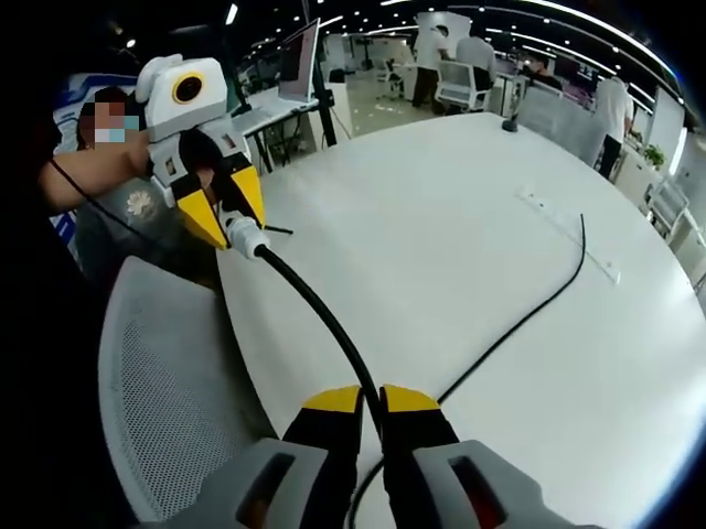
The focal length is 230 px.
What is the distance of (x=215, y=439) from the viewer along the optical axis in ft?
0.587

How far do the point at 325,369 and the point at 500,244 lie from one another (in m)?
0.314

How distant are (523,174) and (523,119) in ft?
2.294

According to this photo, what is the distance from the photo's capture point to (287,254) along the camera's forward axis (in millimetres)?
358

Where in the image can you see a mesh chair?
(166, 386)

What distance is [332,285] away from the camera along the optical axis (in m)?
0.313

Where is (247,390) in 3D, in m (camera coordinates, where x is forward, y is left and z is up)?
(0.257, 0.154, -0.157)

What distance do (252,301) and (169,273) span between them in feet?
0.493

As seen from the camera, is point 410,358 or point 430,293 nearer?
point 410,358

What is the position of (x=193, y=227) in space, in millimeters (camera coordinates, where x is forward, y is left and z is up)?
(123, 111, 30)

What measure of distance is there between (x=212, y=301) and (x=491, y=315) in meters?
0.413

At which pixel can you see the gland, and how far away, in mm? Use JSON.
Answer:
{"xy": [245, 237], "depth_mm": 121}

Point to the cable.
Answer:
[320, 310]

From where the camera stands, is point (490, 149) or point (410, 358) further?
point (490, 149)

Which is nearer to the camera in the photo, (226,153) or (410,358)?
(226,153)

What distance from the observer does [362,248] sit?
347mm

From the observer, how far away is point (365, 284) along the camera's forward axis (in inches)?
12.15

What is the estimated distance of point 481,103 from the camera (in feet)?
6.218

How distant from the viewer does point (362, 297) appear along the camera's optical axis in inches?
11.75

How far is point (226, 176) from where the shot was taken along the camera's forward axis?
0.142 meters
